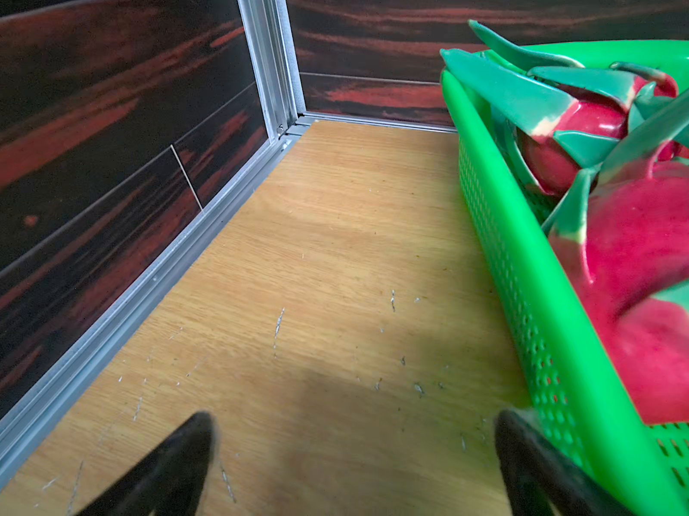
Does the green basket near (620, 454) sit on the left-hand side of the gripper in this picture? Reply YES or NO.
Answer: NO
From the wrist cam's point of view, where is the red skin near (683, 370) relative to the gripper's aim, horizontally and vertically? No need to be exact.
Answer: 12 cm to the right; 1 cm up
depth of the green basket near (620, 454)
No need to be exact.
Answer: 7 cm
